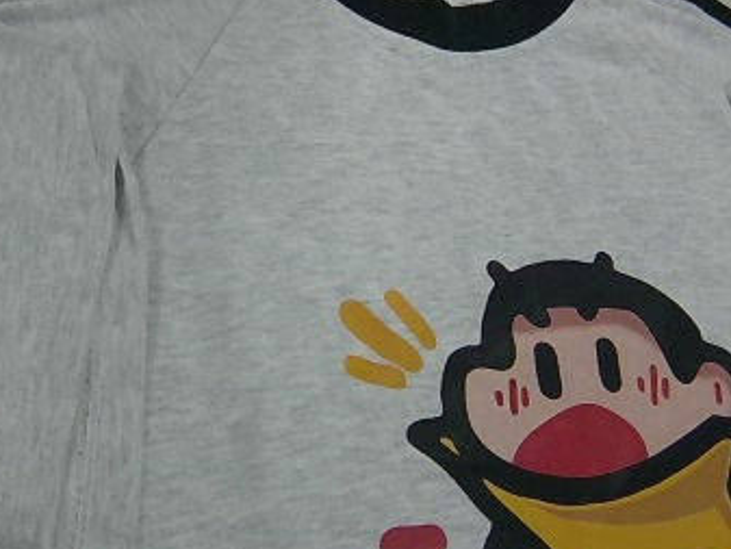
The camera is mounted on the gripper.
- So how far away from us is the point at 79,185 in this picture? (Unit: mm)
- I'd say 300 millimetres.
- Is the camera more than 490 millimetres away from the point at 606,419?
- Nope.
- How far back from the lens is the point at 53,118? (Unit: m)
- About 0.306 metres from the camera.
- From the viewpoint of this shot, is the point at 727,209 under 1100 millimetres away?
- Yep.
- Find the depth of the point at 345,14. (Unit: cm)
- Roughly 38.2 centimetres from the viewpoint.
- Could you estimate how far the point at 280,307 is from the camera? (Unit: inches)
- Close to 12.5 inches.
